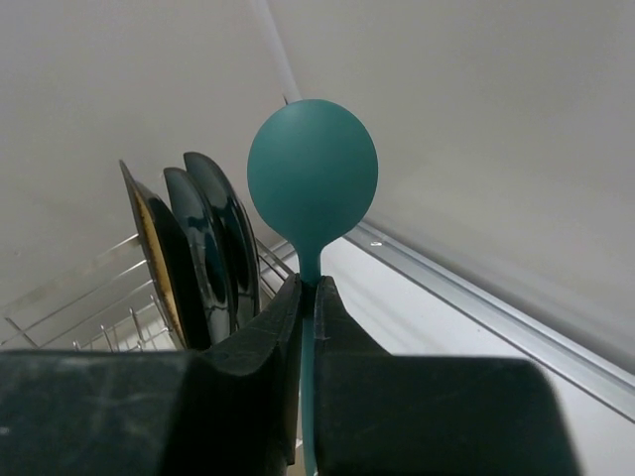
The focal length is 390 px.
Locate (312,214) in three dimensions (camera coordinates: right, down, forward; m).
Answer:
(-0.004, -0.006, 0.122)

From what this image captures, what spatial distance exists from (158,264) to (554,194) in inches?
16.06

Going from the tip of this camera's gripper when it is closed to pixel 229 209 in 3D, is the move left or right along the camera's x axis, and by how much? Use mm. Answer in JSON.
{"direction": "left", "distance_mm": 71}

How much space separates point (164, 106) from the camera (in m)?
0.511

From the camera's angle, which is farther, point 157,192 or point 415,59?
point 157,192

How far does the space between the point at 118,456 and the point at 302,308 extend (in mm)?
78

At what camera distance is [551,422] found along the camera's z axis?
0.030 metres

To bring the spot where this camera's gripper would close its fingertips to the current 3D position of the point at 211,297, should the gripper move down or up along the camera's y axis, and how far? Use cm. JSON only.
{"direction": "down", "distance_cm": 3.3}

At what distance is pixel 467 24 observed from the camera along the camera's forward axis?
300 mm

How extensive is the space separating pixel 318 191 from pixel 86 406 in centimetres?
9.4

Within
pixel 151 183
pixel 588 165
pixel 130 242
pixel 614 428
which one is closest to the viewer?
pixel 588 165

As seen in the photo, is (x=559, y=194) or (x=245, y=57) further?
(x=245, y=57)

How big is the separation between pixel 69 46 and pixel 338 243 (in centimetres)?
41.4

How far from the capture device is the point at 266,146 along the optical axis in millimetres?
117

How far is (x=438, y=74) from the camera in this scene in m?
0.353

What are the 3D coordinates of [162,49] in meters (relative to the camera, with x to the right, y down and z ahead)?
(-0.206, -0.234, 0.485)

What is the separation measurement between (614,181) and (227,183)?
0.293m

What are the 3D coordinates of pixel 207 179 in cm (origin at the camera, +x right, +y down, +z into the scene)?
(-10.6, -4.9, 34.8)

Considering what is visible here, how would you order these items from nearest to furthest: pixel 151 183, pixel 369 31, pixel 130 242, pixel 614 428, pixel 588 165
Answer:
pixel 588 165 < pixel 614 428 < pixel 369 31 < pixel 130 242 < pixel 151 183

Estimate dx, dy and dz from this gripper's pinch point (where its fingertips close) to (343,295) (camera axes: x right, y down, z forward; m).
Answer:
(0.028, 0.058, 0.356)

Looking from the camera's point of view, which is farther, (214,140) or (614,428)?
(214,140)

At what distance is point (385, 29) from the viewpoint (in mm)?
375

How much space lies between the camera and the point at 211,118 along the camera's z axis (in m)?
0.551

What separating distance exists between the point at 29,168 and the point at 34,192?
0.031m

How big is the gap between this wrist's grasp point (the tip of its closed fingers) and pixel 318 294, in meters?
0.029

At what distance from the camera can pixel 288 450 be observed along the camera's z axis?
7.5cm

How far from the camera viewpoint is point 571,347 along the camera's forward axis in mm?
373
